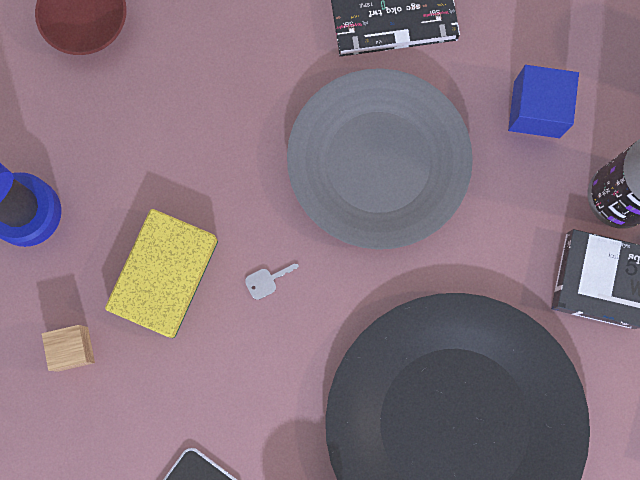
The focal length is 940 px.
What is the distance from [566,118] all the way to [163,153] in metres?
0.40

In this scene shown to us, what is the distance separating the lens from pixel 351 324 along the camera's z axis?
0.93 meters

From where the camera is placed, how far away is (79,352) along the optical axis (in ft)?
2.92

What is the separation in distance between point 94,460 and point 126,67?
1.310ft

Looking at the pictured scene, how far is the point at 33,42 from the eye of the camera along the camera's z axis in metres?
0.98

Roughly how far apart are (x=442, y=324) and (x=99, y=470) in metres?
0.36

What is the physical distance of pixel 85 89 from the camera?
969mm

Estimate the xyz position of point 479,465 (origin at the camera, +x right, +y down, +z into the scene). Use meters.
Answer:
(0.155, 0.219, 0.908)

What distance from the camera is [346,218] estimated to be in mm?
938

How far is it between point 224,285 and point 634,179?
1.319ft

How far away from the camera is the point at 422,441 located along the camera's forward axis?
911mm

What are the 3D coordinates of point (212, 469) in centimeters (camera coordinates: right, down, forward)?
(-10.4, 22.1, 90.2)

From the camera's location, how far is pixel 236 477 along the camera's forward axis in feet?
2.98

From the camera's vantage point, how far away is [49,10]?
969 mm

